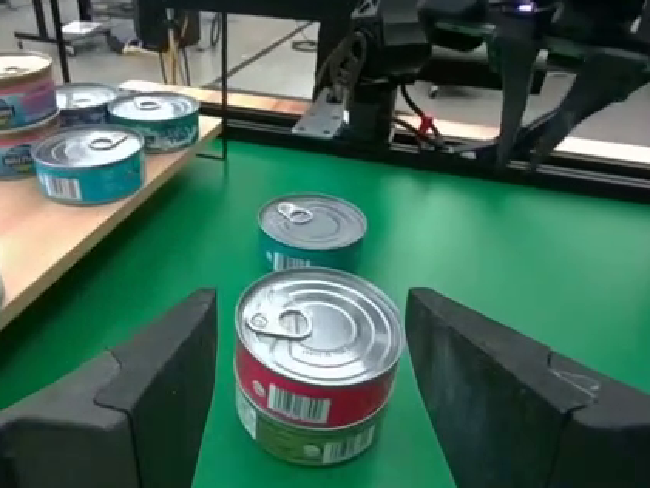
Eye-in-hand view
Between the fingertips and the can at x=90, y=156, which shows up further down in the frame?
the fingertips
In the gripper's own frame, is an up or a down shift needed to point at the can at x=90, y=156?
down
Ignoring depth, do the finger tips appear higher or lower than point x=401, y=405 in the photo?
higher
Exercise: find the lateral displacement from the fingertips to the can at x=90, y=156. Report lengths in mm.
left 146 millimeters
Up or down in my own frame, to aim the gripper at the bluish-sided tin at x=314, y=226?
down
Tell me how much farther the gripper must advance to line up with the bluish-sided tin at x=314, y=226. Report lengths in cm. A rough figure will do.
approx. 27 centimeters
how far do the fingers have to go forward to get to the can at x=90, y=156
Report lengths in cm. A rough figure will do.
approx. 28 centimeters
